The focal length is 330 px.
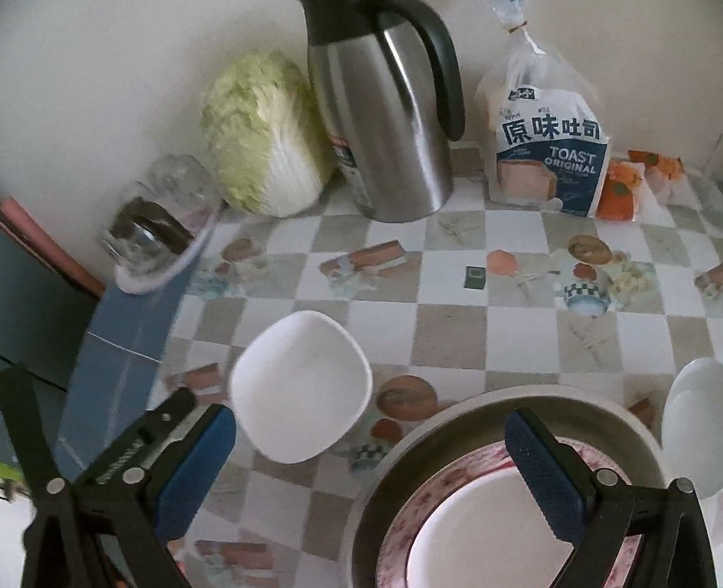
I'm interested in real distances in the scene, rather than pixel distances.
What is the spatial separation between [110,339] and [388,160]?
1.683 ft

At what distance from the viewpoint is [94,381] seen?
1.288ft

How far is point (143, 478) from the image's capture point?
0.059m

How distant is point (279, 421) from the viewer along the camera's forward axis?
0.842 feet

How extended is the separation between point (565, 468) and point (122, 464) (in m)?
0.184

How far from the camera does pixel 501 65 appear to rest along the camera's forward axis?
0.236m

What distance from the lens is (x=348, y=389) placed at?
274 millimetres

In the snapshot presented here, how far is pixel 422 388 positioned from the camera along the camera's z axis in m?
0.262

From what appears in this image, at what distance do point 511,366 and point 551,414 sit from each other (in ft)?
0.249

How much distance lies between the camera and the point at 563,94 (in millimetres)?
202

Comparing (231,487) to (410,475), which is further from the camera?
(231,487)

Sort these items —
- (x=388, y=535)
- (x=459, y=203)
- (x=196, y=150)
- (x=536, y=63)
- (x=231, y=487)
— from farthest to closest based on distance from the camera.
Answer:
(x=196, y=150)
(x=459, y=203)
(x=231, y=487)
(x=536, y=63)
(x=388, y=535)

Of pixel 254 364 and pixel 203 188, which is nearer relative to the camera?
pixel 254 364

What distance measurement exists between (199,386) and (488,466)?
0.306 m

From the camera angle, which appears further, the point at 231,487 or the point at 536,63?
the point at 231,487

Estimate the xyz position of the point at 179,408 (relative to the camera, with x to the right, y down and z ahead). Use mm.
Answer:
(-118, 72, 176)

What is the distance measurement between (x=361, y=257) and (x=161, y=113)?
1.514 feet

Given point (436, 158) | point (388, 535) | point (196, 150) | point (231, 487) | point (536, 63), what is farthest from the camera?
point (196, 150)

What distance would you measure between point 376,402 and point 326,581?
6.75 inches

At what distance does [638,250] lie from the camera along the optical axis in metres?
0.257

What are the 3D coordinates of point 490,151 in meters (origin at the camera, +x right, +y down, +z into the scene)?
(0.128, -0.145, 0.284)

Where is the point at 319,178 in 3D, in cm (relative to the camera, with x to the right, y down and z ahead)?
(-5.1, -13.9, 37.1)

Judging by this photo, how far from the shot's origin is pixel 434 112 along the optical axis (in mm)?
274
